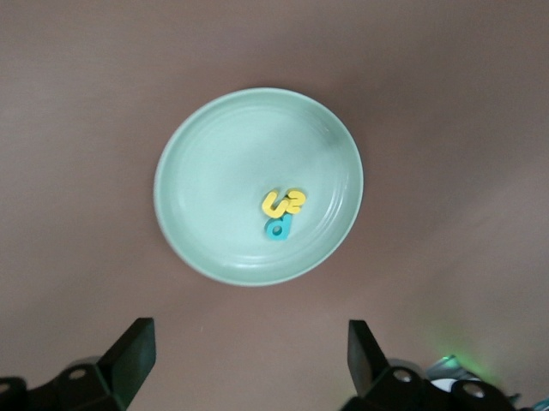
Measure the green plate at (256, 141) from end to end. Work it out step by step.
Real size ≈ 19.9 cm
Edges: (154, 187), (362, 187)
Size in the image = 362 - 154 = 208 px
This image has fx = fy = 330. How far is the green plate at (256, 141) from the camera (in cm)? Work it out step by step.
Distance from the camera = focal length * real size / size in the image = 330 * 19.9 / 208 = 31.6 cm
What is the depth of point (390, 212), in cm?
38.5
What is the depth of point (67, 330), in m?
0.360
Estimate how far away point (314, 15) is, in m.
0.288
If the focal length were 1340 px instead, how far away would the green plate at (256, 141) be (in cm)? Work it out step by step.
Distance from the camera = focal length * real size / size in the image = 1340 * 19.9 / 208 = 128.2 cm
